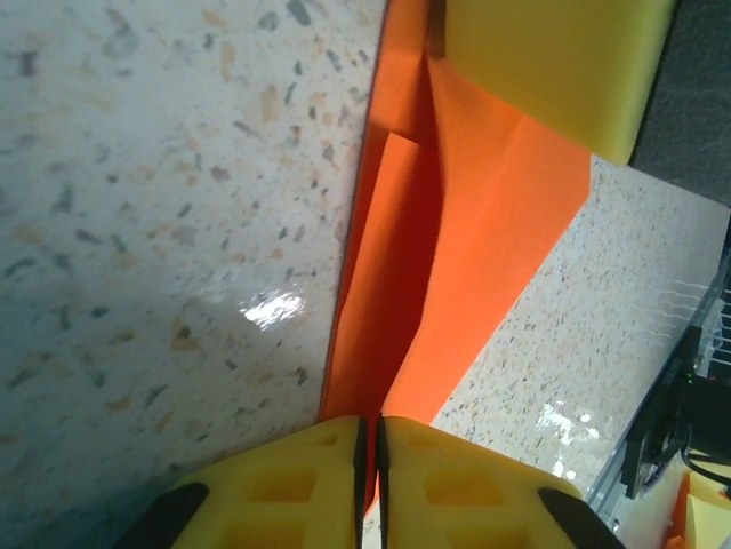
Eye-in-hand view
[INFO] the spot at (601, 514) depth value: 315 mm
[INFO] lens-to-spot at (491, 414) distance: 148 mm
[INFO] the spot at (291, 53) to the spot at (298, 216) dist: 25 mm
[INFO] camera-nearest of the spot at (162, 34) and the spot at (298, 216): the spot at (162, 34)
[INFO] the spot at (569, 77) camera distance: 67 mm
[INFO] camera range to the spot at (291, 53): 68 mm
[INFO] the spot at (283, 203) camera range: 72 mm
